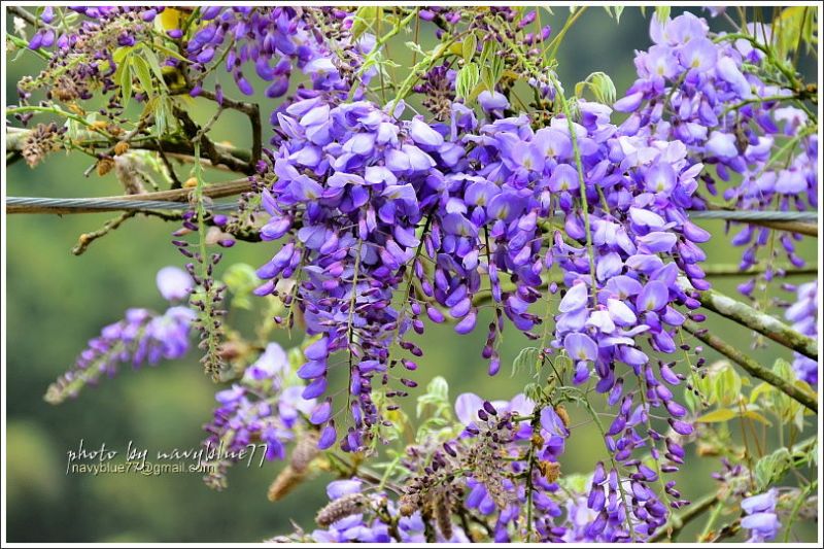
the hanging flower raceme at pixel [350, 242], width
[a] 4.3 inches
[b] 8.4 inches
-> [a] 4.3 inches
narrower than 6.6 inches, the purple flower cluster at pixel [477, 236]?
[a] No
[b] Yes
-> [a] No
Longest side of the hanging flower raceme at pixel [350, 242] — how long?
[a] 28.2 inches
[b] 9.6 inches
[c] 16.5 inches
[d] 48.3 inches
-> [b] 9.6 inches
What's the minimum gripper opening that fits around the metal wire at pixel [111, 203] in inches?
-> 0.3 inches
